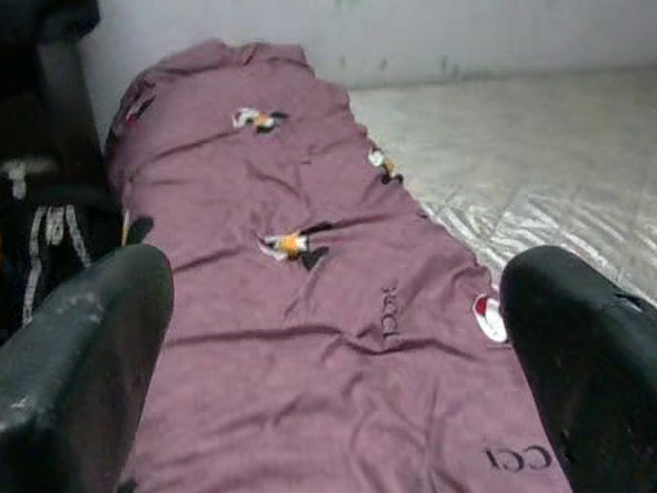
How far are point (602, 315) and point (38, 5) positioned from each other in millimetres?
998

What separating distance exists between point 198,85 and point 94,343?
1178 mm

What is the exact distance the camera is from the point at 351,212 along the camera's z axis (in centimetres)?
82.2

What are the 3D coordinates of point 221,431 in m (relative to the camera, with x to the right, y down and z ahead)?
(-0.100, 0.172, 0.485)

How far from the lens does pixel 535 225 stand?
0.851 metres

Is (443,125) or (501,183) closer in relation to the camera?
(501,183)

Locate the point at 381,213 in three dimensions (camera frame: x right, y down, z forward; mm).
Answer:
(81, -51, 816)

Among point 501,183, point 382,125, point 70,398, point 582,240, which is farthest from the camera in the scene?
point 382,125

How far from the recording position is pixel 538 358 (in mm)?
90

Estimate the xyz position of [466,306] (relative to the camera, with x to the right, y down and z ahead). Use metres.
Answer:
(0.167, 0.073, 0.645)

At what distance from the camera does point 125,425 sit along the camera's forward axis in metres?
0.079

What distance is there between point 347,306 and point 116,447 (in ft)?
1.841

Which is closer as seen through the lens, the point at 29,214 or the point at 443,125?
the point at 29,214

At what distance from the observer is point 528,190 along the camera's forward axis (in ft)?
3.111

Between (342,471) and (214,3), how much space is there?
112.6 cm

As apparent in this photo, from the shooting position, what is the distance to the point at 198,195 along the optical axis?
2.848ft

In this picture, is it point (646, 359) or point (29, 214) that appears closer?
point (646, 359)

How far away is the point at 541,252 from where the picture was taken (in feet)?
0.315

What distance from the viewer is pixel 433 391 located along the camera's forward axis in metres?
0.533

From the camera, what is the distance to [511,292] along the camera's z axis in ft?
0.324

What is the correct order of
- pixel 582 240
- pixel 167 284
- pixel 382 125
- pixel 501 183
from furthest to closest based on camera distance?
pixel 382 125 > pixel 501 183 > pixel 582 240 > pixel 167 284

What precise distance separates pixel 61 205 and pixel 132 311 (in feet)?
3.365

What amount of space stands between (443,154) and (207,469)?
804 millimetres
